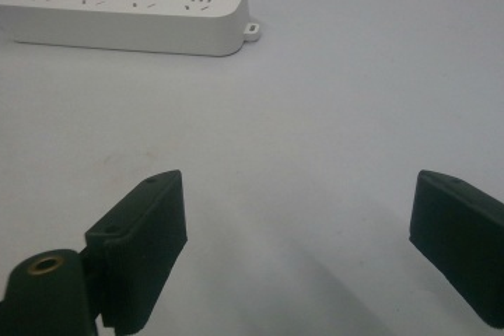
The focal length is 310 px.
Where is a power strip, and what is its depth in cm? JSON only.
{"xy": [195, 27], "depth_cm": 22.2}
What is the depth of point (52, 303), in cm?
4.9
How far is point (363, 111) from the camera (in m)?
0.195
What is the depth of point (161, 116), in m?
0.193
